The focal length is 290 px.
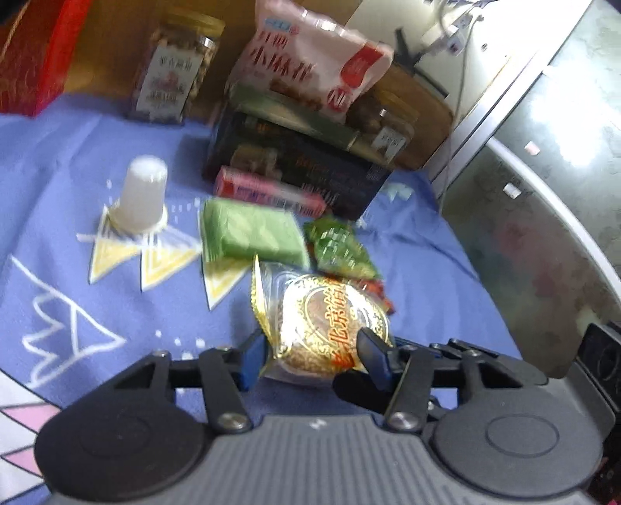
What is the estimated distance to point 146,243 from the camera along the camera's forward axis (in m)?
0.178

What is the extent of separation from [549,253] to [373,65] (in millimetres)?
500

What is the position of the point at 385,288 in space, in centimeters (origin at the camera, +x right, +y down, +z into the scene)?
(7.2, 2.2, 30.1)

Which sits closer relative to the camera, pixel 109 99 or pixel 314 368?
pixel 314 368

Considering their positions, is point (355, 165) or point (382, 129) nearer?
point (355, 165)

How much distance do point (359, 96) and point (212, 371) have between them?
514mm

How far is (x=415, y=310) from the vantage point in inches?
11.99

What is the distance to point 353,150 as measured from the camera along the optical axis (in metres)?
0.291

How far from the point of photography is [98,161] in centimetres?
19.3

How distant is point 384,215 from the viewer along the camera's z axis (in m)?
0.437

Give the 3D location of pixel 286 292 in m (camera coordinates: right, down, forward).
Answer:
(-0.017, 0.014, 0.158)

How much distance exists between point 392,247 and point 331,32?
329 millimetres

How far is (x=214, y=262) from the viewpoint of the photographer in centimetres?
20.1

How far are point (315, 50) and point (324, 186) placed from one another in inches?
8.70

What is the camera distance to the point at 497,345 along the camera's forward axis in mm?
380

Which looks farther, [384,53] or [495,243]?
[495,243]

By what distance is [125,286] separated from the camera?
0.148 meters
